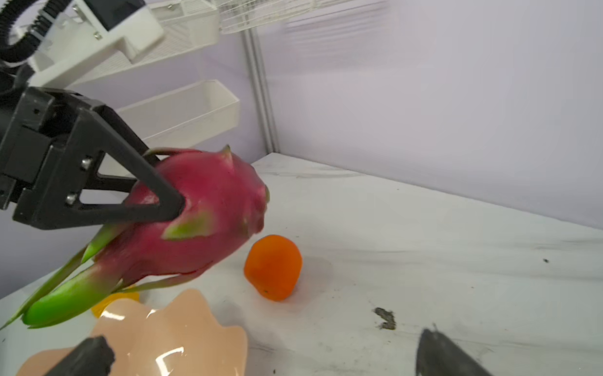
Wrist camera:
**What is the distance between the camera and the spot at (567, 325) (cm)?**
Depth: 36.2 cm.

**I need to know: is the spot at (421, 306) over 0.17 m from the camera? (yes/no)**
Yes

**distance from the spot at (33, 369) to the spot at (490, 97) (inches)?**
Approximately 25.4 in.

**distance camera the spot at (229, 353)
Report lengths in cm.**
31.8 cm, roughly.

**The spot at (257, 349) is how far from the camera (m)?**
The camera is 0.383 m from the spot at (257, 349).

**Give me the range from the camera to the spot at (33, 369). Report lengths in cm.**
31.1 cm from the camera.

